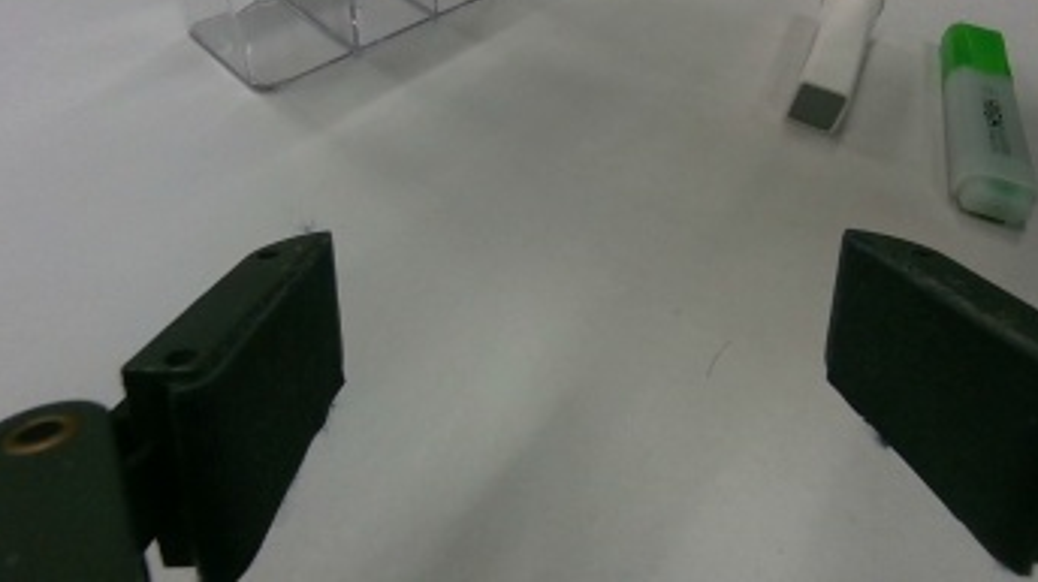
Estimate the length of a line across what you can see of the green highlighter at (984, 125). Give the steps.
Actual span ≈ 2.6 cm
Edges: (946, 132), (1018, 120)
Apparent span = √((1018 − 946)² + (132 − 120)²) = 73 px
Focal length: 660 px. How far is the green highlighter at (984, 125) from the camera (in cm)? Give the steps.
Depth = focal length × actual span ÷ apparent span = 660 × 2.6 ÷ 73 = 23.5 cm
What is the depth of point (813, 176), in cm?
23.8
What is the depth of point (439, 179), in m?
0.219
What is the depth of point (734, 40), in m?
0.296
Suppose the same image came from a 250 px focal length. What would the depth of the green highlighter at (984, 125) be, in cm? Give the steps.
Depth = focal length × actual span ÷ apparent span = 250 × 2.6 ÷ 73 = 8.9 cm
